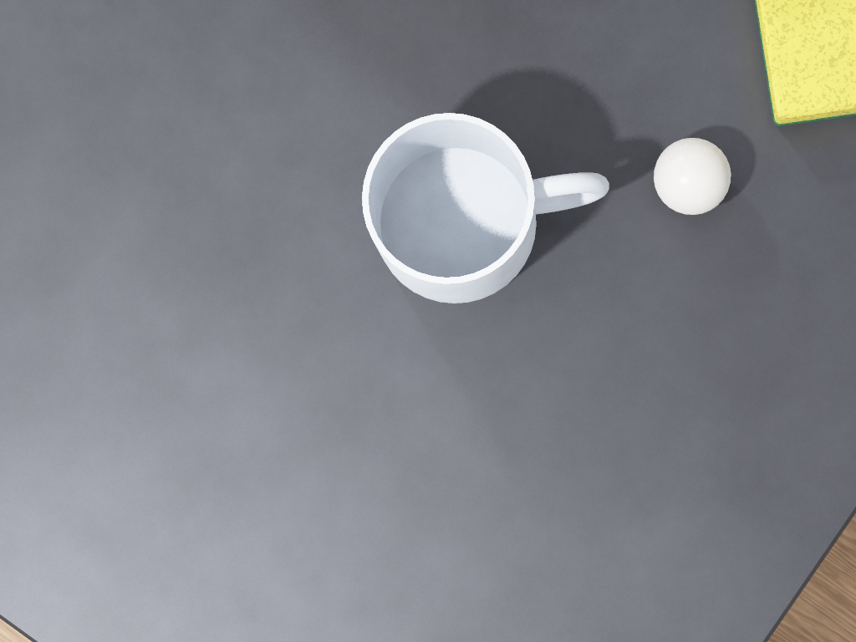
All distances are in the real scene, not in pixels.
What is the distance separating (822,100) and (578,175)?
0.445 feet

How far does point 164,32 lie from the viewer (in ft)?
4.157

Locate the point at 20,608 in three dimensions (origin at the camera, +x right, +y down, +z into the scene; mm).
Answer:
(-204, 144, 1240)

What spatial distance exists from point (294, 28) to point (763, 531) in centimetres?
34.7

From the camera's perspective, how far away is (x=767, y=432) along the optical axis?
1229mm

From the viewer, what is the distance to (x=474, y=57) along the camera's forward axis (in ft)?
4.124

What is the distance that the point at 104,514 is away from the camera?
1.243 meters

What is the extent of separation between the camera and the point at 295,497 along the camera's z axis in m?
1.239

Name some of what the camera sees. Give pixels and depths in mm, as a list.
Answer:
- ball [692, 175]: 1207 mm

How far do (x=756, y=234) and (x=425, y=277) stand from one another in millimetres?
184

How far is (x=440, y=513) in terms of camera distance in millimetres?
1234

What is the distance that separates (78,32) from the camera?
1.270 metres

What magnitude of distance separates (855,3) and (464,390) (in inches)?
10.75

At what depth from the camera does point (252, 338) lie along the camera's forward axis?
124.8 centimetres

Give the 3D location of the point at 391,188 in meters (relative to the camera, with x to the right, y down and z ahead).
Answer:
(-0.018, -0.067, 1.248)
